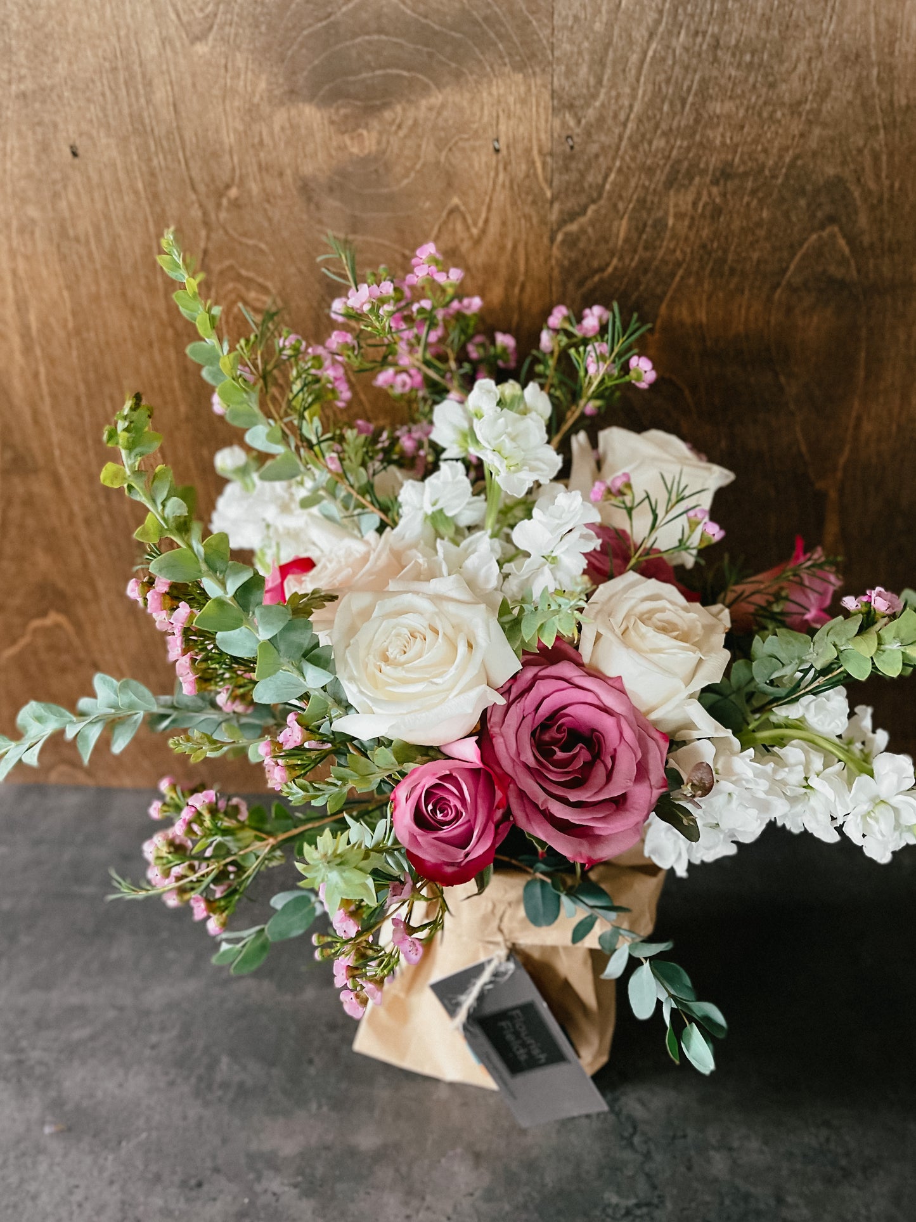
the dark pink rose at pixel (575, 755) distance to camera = 0.507 m.
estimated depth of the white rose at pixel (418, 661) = 0.496 m.
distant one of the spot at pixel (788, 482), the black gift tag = The spot at pixel (788, 482).
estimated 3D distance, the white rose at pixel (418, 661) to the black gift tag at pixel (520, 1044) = 0.244 m.
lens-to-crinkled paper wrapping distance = 0.630 m.
